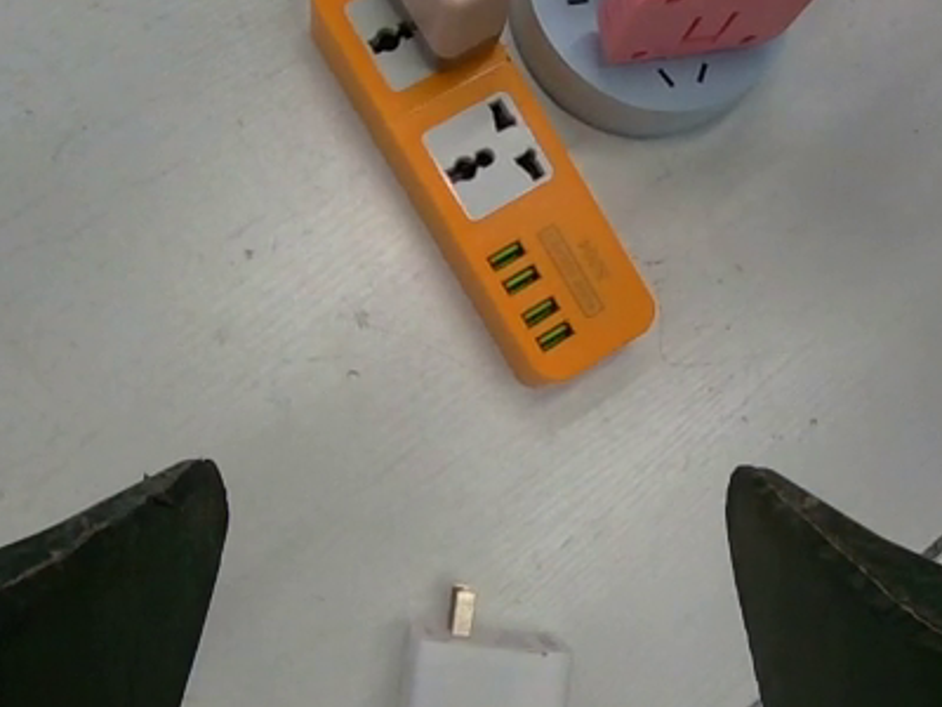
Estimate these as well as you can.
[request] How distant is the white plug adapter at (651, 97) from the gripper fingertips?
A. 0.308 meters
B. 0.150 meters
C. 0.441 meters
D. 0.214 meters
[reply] D
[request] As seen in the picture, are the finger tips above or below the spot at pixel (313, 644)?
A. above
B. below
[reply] A
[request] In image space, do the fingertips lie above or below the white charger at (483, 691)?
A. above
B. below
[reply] A
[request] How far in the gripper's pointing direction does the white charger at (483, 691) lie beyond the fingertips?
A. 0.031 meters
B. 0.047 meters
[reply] A
